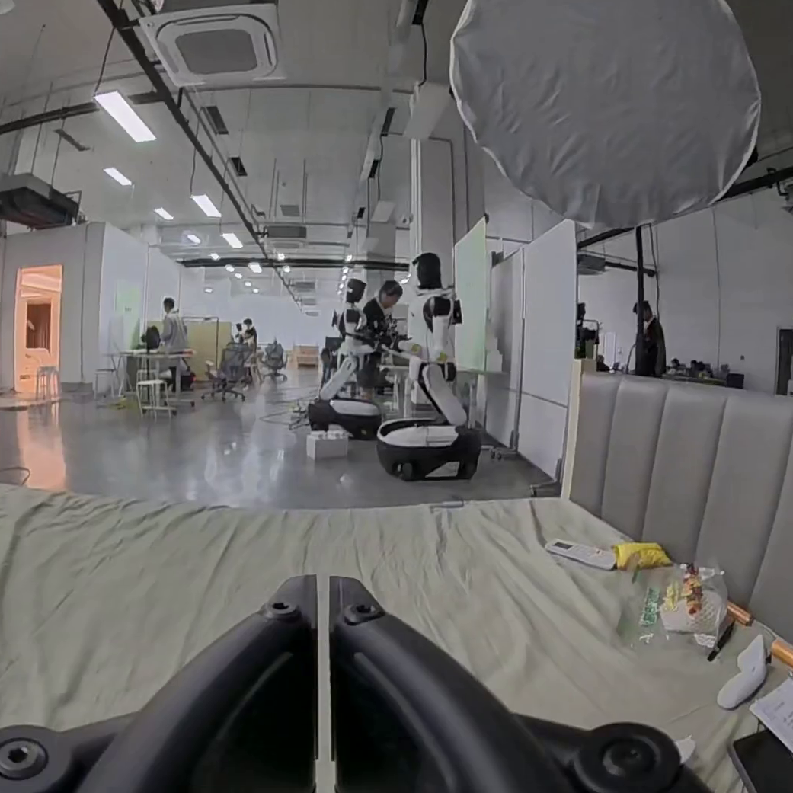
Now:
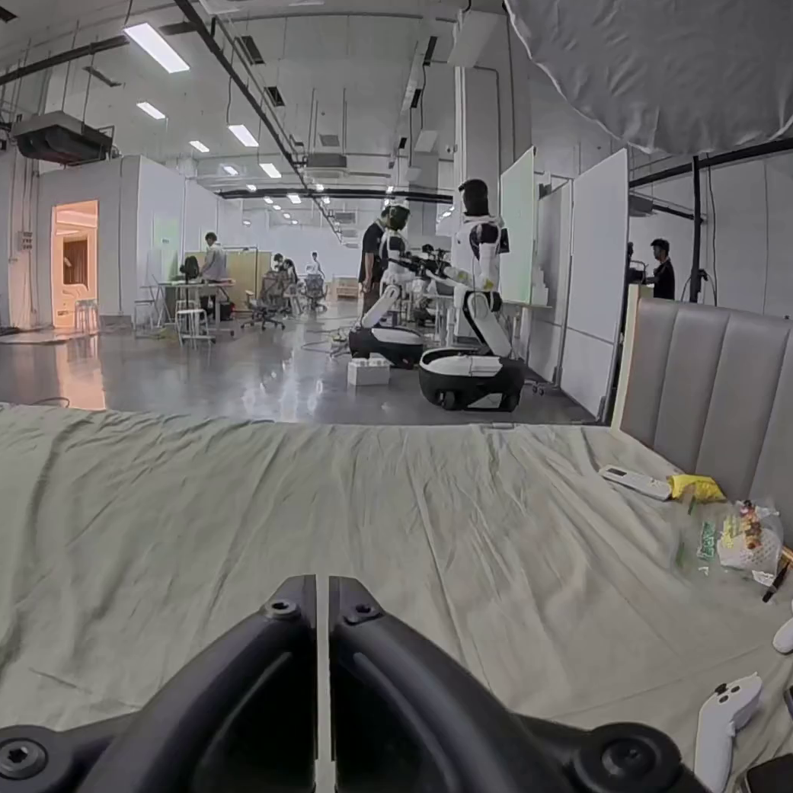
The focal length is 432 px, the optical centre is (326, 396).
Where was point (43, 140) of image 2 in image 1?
[11, 201]
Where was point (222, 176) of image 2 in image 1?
[185, 244]
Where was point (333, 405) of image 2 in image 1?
[292, 479]
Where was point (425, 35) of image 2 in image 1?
[383, 107]
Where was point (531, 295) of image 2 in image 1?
[486, 363]
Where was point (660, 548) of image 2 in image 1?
[602, 619]
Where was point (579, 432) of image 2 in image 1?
[528, 506]
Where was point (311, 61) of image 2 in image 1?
[273, 132]
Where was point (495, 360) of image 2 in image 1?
[451, 430]
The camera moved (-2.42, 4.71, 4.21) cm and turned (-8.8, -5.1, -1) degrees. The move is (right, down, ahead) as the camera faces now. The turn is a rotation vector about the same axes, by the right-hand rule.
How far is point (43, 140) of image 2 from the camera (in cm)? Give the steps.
Match in image 1: (11, 201)
Lens distortion: too large to triangulate
Estimated depth ≈ 511.3 cm
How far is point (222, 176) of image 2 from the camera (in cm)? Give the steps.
Match in image 1: (185, 244)
Lens distortion: too large to triangulate
Estimated depth ≈ 728.5 cm
